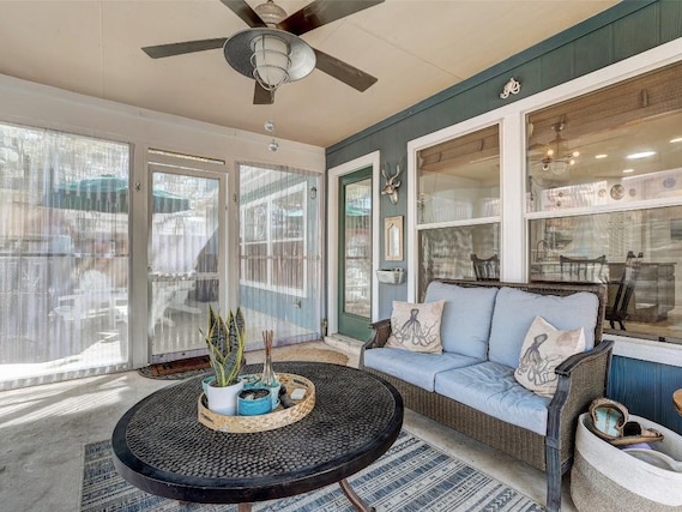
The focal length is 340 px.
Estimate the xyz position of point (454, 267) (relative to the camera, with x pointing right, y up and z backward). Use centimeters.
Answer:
(117, -12, -344)

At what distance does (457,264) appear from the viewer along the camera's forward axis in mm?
3415

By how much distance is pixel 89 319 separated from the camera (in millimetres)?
3565

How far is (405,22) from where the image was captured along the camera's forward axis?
7.82 ft

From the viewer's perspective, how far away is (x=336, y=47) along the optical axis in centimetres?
266

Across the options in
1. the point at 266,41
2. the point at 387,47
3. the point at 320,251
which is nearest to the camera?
the point at 266,41

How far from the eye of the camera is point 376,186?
4.26 m

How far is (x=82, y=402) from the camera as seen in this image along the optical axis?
2.94m

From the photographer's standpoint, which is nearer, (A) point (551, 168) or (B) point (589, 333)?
(B) point (589, 333)

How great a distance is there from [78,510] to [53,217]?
9.20 ft

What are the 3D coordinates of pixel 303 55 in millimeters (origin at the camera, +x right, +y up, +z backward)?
(-214, 1170, -1996)

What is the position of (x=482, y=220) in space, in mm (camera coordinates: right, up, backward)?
(1311, 333, -3113)

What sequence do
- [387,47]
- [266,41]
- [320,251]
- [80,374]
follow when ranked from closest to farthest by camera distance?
[266,41] → [387,47] → [80,374] → [320,251]

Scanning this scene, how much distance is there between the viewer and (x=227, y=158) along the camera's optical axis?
437 centimetres

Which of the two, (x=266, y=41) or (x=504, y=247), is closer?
(x=266, y=41)

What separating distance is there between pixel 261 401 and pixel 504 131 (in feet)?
9.25

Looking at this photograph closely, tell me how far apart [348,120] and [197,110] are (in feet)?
5.63

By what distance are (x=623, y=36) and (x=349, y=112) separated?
243cm

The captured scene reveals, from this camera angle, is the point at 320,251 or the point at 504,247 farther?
the point at 320,251

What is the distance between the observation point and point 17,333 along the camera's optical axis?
10.6 feet

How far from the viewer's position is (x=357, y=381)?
1.83 metres

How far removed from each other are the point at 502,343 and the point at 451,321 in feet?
1.44

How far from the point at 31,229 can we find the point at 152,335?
5.01 ft
